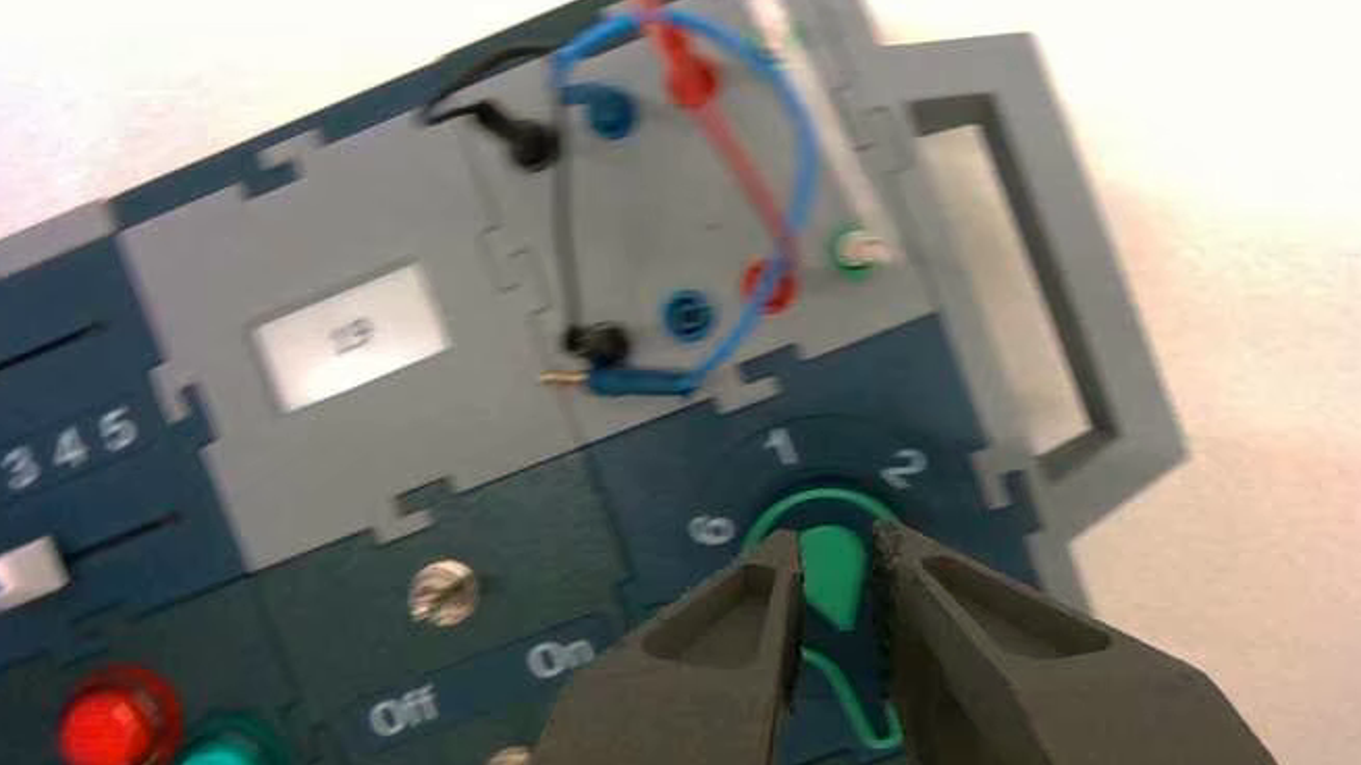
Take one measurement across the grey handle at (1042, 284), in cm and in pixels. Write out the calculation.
True span: about 12.3 cm
Edge pixels: (953, 42), (1123, 500)
Span in the image = sqrt((1123 - 953)^2 + (500 - 42)^2) = 489 px
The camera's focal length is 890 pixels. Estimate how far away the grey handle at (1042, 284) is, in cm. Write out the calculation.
Depth = focal length * true span / span in the image = 890 * 12.3 / 489 = 22.4 cm
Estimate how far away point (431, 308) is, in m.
0.23
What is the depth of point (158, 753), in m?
0.24
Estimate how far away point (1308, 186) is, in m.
0.30
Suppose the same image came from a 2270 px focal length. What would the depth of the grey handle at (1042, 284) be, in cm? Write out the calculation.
Depth = focal length * true span / span in the image = 2270 * 12.3 / 489 = 57.1 cm
